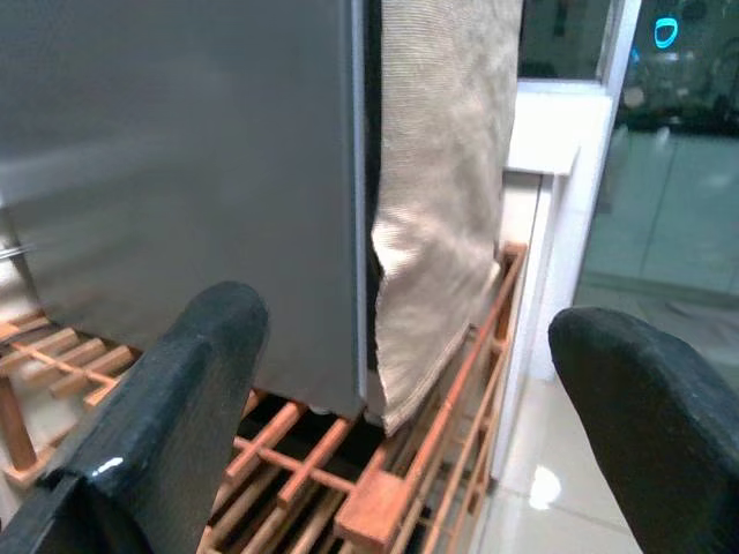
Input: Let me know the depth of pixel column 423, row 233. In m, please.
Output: About 0.31 metres
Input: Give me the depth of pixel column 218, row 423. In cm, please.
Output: About 8 centimetres
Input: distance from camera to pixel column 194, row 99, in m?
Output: About 0.32 metres
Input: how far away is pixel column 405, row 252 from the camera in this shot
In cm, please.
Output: About 30 centimetres
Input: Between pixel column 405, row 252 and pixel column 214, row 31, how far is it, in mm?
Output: About 184 millimetres
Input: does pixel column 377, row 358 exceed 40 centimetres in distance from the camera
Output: No
